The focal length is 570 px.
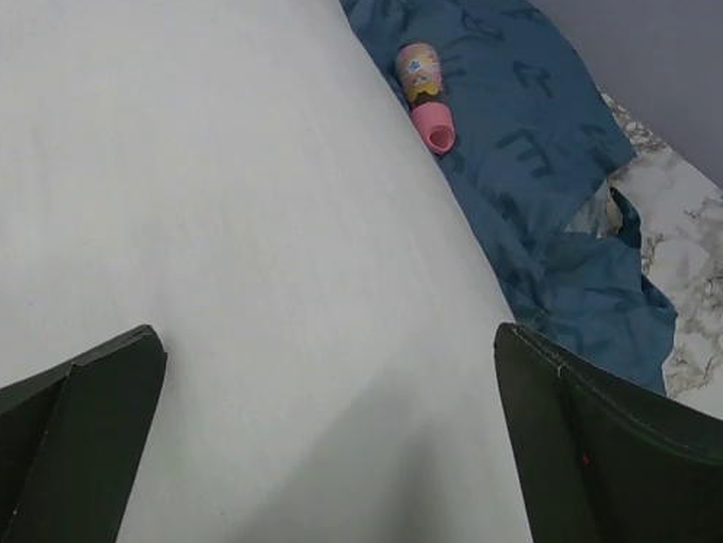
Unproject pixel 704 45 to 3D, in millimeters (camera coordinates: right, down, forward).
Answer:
(403, -265, 665)

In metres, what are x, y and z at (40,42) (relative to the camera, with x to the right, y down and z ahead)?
(-0.110, -0.078, 0.191)

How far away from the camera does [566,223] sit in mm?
517

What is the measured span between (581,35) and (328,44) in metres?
0.61

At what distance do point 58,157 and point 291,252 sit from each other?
0.245 feet

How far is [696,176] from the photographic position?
69.3 centimetres

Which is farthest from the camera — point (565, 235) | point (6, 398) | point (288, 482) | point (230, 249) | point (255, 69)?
point (565, 235)

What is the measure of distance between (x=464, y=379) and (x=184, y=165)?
0.11m

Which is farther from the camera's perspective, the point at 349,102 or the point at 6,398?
the point at 349,102

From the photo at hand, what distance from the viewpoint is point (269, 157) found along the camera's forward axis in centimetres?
19.6

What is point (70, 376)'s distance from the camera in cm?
10.3

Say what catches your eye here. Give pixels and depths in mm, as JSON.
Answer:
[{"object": "pillow", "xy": [176, 201], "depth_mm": 171}]

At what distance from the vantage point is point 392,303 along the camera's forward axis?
0.18m

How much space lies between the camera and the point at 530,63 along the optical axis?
656mm

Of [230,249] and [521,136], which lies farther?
[521,136]

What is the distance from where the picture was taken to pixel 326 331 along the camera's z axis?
16.7 cm

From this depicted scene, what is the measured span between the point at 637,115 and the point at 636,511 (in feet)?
2.57

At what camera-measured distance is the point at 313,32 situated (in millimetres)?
265
